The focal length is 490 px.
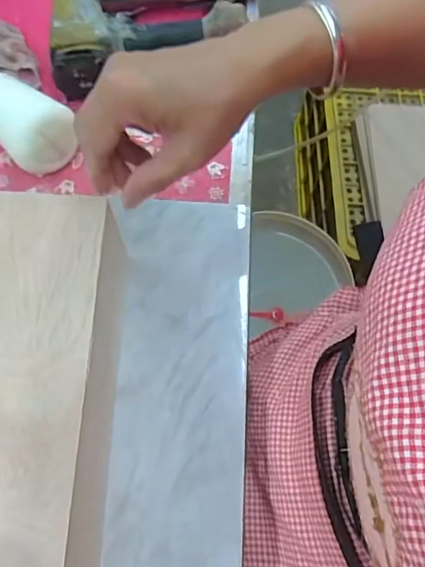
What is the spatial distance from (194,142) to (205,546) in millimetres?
265

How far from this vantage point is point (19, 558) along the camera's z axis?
250 millimetres

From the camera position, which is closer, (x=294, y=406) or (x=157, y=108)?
(x=157, y=108)

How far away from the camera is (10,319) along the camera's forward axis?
0.297 m

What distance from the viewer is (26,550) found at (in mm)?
251

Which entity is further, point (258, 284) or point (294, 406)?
point (258, 284)

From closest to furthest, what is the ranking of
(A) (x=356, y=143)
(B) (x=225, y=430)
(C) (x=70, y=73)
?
(B) (x=225, y=430)
(C) (x=70, y=73)
(A) (x=356, y=143)

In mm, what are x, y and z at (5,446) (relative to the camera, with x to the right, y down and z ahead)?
(-110, 86, 269)

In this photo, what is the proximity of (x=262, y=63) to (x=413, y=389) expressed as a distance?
200 millimetres

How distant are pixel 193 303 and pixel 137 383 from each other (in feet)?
0.251

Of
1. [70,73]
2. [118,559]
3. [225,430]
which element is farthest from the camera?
[70,73]

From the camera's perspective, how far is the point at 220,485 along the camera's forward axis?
0.349 metres

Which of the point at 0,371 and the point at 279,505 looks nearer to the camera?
the point at 0,371

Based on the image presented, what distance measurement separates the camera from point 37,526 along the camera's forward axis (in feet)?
0.834

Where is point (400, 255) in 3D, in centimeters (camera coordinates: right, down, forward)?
(8.4, -1.3, 21.4)

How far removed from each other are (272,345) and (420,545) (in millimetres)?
288

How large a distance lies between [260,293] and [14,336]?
36.82 inches

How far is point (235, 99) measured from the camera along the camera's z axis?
28.4 cm

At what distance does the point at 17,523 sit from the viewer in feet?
0.837

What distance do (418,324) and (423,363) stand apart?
1.5 cm

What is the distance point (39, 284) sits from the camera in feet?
0.995

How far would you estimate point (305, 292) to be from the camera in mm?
1211

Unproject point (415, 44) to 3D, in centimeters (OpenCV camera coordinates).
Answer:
(13.3, -15.7, 30.8)
